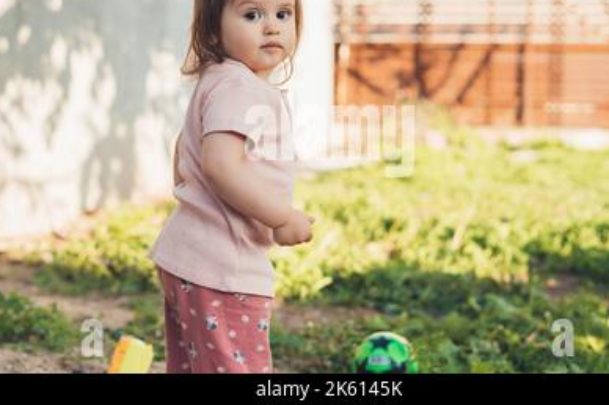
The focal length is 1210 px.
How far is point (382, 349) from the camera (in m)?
4.406
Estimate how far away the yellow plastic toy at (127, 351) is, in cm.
276.4
